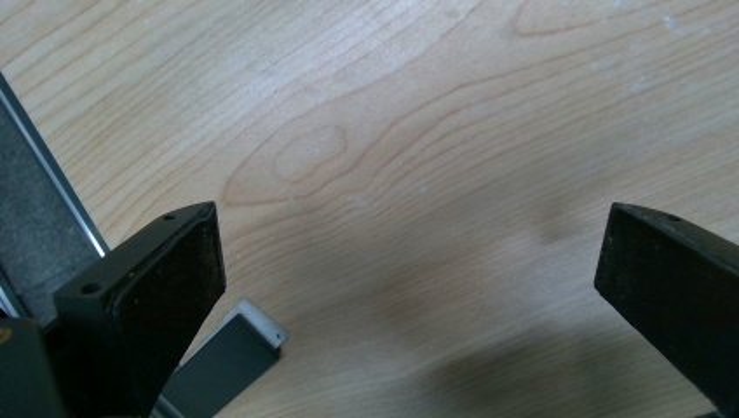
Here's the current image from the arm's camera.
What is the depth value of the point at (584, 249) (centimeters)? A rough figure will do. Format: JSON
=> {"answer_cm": 11}
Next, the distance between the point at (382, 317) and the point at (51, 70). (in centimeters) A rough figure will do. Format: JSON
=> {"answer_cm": 13}
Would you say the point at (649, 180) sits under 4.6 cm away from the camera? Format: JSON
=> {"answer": false}
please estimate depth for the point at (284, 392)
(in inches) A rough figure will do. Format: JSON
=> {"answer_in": 5}
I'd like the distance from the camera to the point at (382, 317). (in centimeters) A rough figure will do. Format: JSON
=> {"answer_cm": 12}
